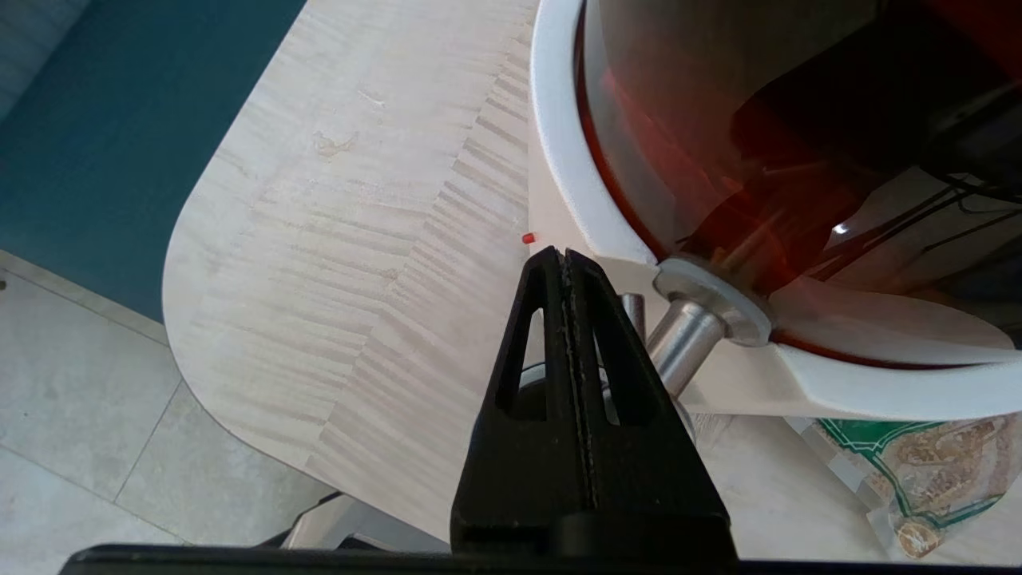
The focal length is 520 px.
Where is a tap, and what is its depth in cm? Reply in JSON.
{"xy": [687, 343], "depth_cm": 13.1}
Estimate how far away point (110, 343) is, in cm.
116.9
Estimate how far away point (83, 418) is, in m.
1.136
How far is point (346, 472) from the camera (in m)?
0.357
